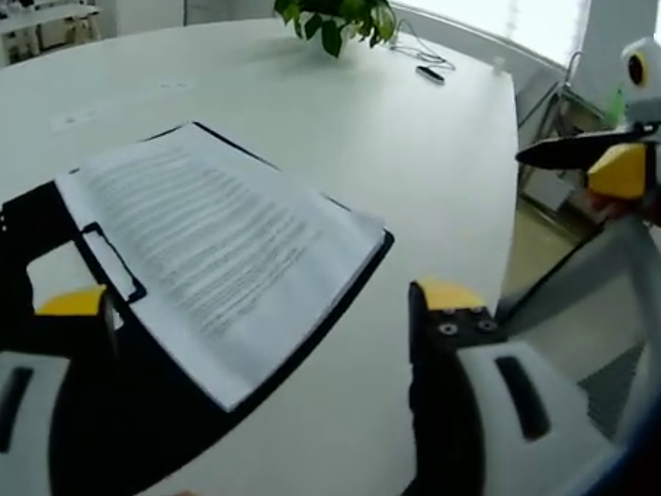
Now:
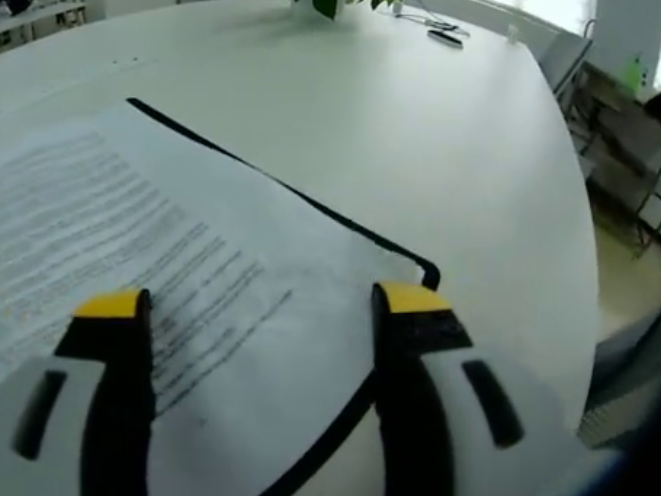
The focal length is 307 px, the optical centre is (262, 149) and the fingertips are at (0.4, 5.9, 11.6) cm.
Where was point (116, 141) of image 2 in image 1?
[198, 154]
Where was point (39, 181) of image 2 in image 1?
[151, 180]
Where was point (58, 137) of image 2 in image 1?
[150, 149]
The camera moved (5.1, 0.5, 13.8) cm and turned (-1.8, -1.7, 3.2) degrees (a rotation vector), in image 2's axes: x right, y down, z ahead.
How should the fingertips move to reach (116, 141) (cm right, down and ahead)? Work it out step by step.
Same point in image 1: (198, 154)
Lens distortion: too large to triangulate
Estimated depth ≈ 22.5 cm
Right of the camera ≈ -11.6 cm
Down from the camera ≈ -0.6 cm
Offset = (right, down, depth) - fingertips = (-11.6, -0.6, 22.5) - (0.4, 5.9, 11.6) = (-12.0, -6.5, 10.9) cm
Would the fingertips close on that exact spot? no
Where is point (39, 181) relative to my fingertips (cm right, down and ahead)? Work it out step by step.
Same point in image 1: (151, 180)
Lens distortion: too large to triangulate
Estimated depth ≈ 17.9 cm
Right of the camera ≈ -16.1 cm
Down from the camera ≈ 2.3 cm
Offset = (right, down, depth) - fingertips = (-16.1, 2.3, 17.9) - (0.4, 5.9, 11.6) = (-16.5, -3.6, 6.3) cm
Would the fingertips close on that exact spot? no
